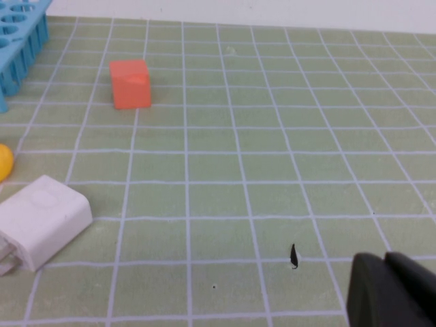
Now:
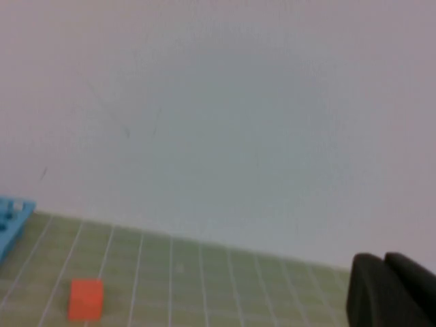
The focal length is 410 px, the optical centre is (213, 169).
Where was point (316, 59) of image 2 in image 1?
out of view
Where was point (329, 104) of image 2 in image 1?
out of view
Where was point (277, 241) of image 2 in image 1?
[345, 9]
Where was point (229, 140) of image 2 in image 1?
out of view
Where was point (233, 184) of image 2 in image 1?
out of view
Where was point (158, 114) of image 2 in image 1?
out of view
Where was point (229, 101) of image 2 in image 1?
out of view
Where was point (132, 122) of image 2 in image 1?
out of view
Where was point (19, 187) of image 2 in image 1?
out of view
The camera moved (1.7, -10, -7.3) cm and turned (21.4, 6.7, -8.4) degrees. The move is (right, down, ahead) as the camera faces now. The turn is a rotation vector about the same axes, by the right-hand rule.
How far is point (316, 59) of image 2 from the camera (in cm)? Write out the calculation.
Same point in image 1: out of view, so can't triangulate
Depth by eye ≈ 63.8 cm
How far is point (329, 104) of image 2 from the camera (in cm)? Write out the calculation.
Same point in image 1: out of view, so can't triangulate
Depth by eye ≈ 66.2 cm
